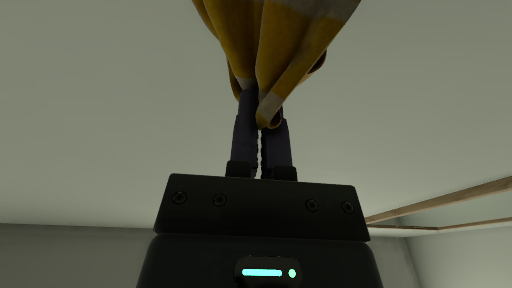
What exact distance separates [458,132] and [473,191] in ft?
1.135

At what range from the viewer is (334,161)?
39.0 cm

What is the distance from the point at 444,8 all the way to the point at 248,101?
17.1 centimetres

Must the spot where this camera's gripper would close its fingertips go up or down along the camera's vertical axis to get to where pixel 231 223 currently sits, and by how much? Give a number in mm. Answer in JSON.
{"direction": "down", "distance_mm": 53}

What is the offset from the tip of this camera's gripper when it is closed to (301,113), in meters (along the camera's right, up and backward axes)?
(0.058, 0.012, -0.135)

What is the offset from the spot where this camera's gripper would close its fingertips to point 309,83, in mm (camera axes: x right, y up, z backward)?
(56, 38, -90)

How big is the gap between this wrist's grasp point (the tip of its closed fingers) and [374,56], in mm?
136

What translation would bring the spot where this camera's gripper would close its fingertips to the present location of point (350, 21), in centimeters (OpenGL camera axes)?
(7.4, 7.1, -3.3)

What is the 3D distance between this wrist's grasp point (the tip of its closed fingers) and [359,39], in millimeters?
117

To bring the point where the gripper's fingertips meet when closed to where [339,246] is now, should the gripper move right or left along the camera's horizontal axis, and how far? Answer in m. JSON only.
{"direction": "right", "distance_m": 0.023}

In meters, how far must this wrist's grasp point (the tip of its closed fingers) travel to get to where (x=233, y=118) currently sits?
0.152

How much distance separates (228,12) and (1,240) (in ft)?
7.155

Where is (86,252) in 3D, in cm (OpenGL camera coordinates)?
(-114.0, -73.0, -133.5)

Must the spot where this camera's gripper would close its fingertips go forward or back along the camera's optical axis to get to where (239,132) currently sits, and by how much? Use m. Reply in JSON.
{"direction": "back", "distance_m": 0.030}

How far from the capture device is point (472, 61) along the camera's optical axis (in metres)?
0.189

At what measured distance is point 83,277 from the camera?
4.166 ft

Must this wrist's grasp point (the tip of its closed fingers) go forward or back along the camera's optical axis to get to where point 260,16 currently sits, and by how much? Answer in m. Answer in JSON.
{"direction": "back", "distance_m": 0.024}

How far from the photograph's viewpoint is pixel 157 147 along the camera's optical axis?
354 millimetres

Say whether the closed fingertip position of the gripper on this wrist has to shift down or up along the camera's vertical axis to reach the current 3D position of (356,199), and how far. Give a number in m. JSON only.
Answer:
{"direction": "down", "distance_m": 0.048}

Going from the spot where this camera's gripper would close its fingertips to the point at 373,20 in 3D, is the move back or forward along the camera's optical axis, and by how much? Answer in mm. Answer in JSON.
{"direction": "forward", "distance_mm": 32}
